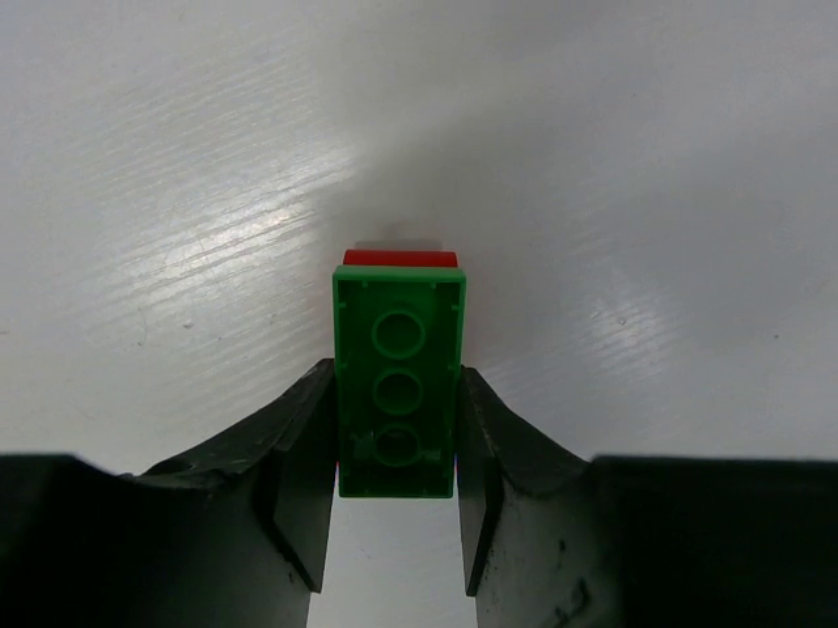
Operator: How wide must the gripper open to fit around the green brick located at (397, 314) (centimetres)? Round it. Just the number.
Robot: 3
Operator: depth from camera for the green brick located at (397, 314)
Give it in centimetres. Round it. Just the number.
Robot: 13
